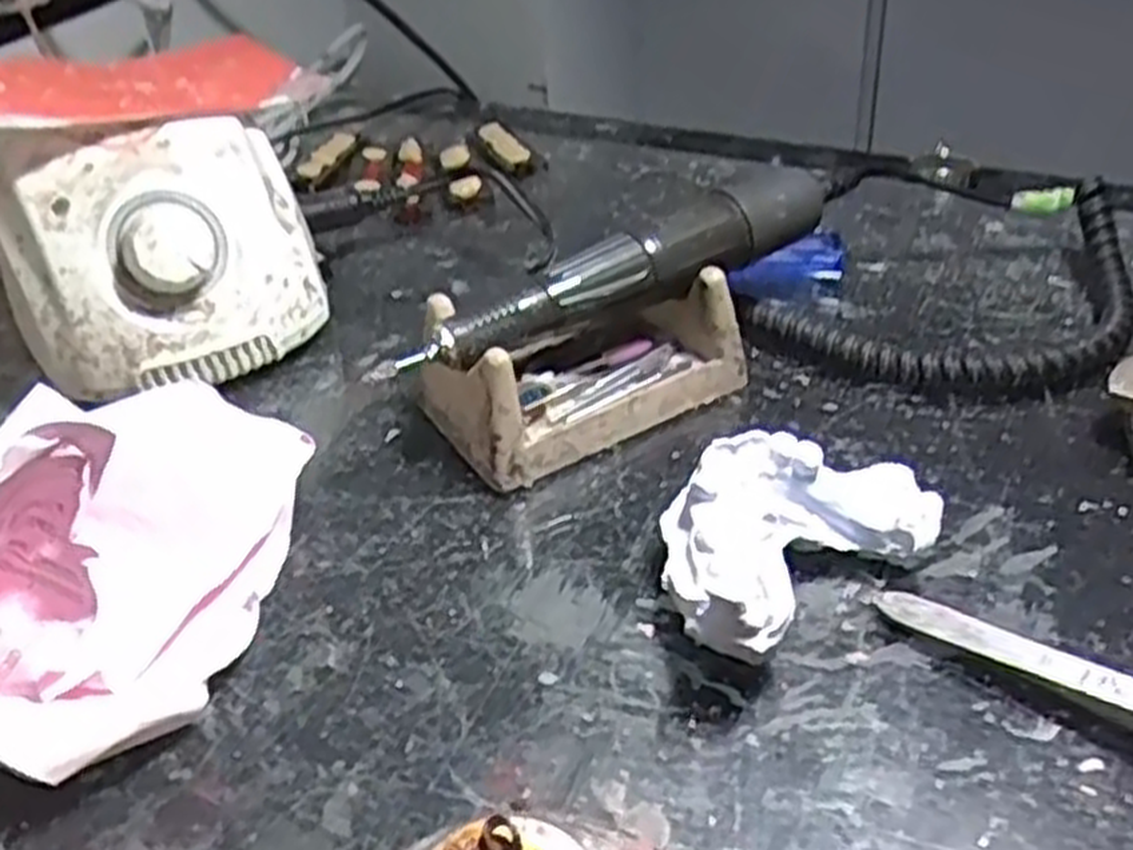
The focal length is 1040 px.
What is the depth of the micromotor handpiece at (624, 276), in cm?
33.6
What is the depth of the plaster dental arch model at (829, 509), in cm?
27.8
